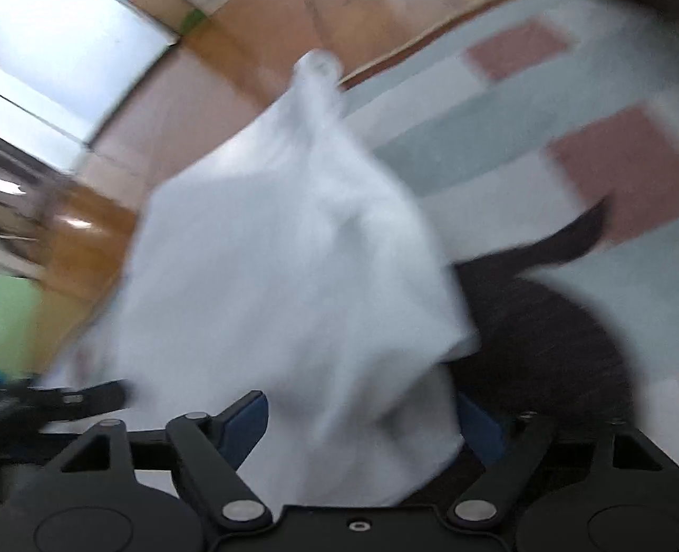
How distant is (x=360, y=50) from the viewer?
37.3cm

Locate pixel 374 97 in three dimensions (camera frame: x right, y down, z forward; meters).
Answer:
(0.026, -0.148, 0.303)

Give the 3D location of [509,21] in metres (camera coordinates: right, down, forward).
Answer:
(0.134, -0.214, 0.255)

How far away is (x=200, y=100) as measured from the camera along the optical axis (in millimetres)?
615

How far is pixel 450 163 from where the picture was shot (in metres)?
0.226

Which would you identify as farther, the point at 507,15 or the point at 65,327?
the point at 65,327

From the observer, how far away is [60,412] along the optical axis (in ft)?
0.683

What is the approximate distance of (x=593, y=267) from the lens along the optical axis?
15.1 centimetres

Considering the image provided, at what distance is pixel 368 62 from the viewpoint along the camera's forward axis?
0.353m

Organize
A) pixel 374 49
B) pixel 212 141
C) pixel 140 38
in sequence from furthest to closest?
pixel 140 38 > pixel 212 141 > pixel 374 49

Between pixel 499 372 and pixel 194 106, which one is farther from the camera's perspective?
pixel 194 106

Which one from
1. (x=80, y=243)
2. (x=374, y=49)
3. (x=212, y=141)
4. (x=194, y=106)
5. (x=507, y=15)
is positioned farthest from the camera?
(x=80, y=243)

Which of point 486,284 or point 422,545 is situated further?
point 486,284

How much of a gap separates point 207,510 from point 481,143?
0.229 m

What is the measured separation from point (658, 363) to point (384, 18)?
1.415ft

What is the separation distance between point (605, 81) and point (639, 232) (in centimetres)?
11.5

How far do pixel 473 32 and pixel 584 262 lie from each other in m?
0.233

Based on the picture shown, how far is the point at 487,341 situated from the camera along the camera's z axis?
0.166m

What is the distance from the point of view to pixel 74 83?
116.3cm

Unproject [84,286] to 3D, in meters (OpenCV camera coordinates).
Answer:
(-0.477, 0.010, 0.626)

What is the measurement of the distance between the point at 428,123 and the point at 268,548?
259 mm

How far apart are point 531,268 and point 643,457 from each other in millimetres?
116

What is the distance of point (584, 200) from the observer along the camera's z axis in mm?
168
